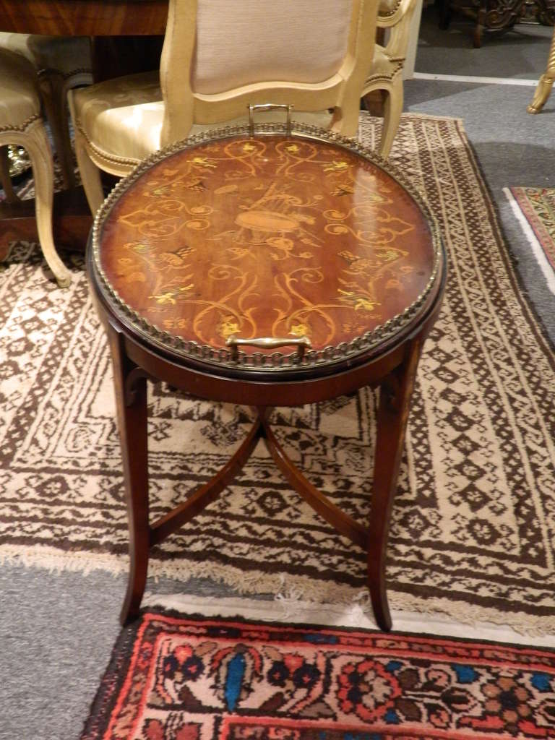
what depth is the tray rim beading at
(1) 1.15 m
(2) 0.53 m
(1)

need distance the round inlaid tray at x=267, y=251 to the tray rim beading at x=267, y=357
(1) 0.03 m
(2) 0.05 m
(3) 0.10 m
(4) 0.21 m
(4)

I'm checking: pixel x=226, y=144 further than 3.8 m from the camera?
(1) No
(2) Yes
(1)

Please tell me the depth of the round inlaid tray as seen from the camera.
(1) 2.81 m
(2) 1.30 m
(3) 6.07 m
(2)

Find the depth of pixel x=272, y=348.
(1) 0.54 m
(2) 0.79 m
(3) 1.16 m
(3)

